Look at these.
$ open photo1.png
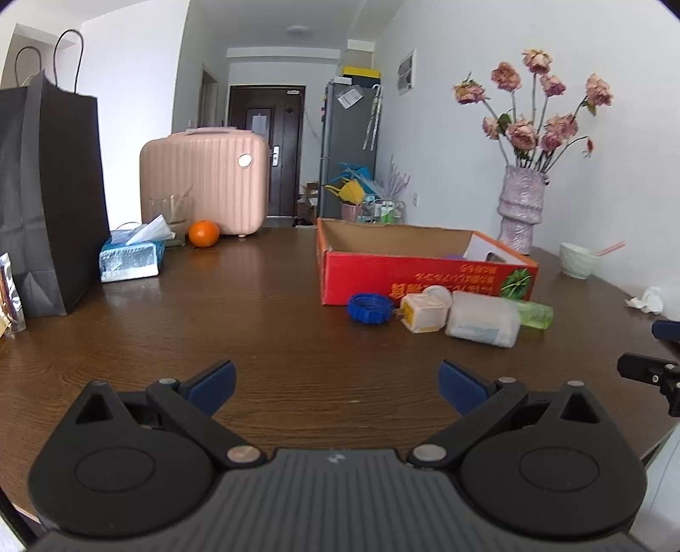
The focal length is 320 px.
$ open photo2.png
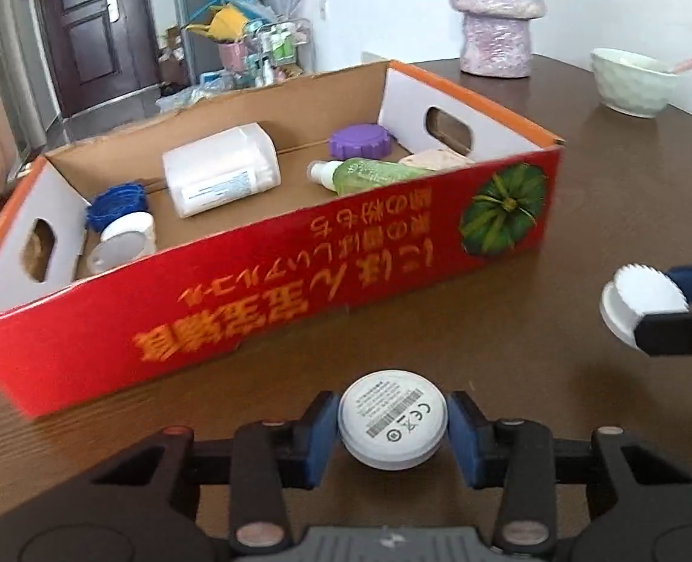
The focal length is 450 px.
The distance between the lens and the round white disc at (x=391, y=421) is 5.6 inches.
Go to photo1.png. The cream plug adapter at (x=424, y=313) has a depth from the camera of 13.7 inches.
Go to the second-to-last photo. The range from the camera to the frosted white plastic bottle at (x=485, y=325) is 12.8 inches.
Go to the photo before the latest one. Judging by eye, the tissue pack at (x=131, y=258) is 16.6 inches from the camera.
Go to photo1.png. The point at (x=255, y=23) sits 107.5 inches from the camera.
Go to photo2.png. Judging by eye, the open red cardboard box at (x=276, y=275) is 7.9 inches from the camera.
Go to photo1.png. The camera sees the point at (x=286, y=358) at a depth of 11.5 inches.
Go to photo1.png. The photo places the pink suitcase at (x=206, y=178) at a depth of 24.5 inches.
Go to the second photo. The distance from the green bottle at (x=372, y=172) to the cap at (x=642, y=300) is 7.0 inches.
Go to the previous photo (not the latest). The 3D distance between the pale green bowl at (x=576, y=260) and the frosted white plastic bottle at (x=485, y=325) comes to 20.0 inches.
